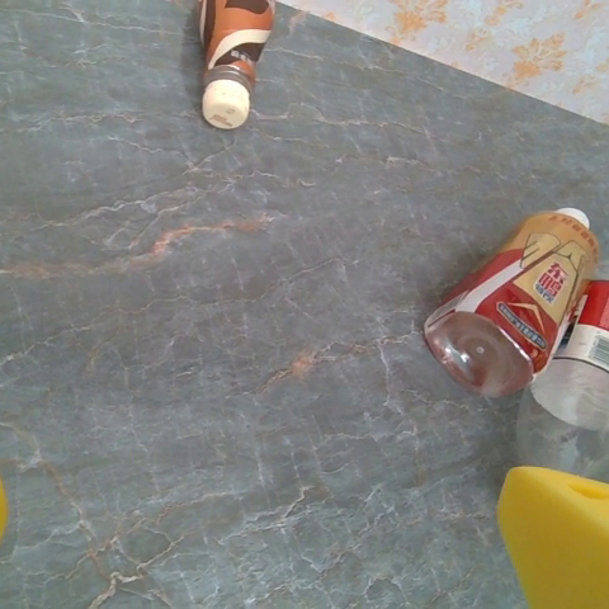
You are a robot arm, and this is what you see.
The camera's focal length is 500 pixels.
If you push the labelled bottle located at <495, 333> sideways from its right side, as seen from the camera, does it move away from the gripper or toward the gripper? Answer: toward the gripper
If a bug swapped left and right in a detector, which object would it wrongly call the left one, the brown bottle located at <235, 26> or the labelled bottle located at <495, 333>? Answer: the labelled bottle
